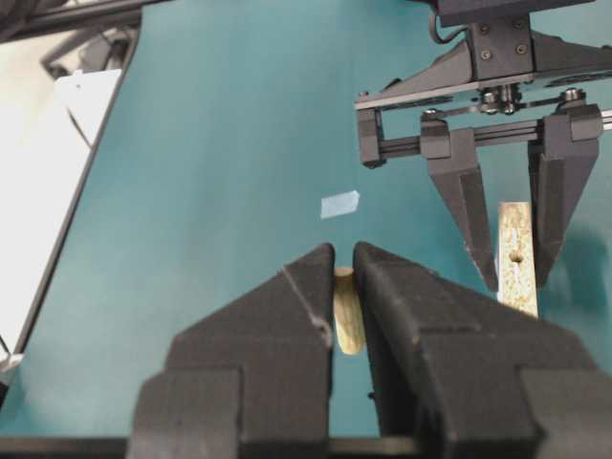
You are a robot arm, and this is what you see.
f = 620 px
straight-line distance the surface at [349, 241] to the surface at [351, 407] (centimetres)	10.8
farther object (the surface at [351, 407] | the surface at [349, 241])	surface at [349, 241]
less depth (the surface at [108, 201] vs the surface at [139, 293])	surface at [139, 293]
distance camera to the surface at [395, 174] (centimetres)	40.9
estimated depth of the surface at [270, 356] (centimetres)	8.0
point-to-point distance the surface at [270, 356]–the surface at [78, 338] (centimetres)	35.8
